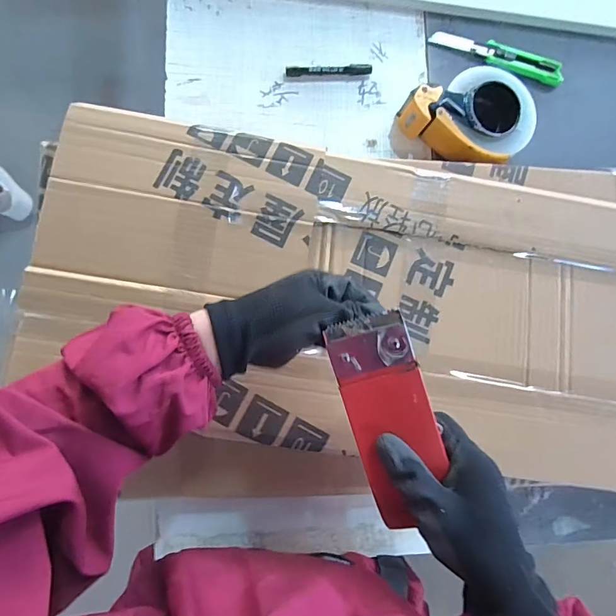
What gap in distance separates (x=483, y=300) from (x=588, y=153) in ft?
1.615

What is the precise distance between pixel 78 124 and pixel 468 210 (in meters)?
0.441

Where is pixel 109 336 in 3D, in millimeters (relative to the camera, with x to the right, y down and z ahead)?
(-122, 17, 252)

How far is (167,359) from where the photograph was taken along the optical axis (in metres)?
0.265

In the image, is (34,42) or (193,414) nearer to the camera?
(193,414)

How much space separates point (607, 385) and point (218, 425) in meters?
0.438

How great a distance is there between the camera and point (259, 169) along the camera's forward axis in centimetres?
45.4

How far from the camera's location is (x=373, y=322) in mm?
285

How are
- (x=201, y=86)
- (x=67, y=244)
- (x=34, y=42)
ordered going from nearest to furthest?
(x=67, y=244)
(x=201, y=86)
(x=34, y=42)

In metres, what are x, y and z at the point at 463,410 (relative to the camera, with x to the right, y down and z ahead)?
(0.174, 0.115, 0.458)

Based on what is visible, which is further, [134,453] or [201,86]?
[201,86]

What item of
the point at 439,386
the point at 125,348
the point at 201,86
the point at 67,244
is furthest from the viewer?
the point at 201,86

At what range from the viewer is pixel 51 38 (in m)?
1.243

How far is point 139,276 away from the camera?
423 mm

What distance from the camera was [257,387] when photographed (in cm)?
42.3

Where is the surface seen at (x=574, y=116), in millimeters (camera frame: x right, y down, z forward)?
(454, -326, 698)

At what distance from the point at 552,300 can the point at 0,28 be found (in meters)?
1.659

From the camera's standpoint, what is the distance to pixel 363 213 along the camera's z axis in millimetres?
460

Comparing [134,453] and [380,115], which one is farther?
[380,115]

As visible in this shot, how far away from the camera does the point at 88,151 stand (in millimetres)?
429

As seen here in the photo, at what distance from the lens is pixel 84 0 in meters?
1.233

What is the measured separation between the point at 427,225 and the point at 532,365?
198 millimetres

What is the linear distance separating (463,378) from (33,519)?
402 mm
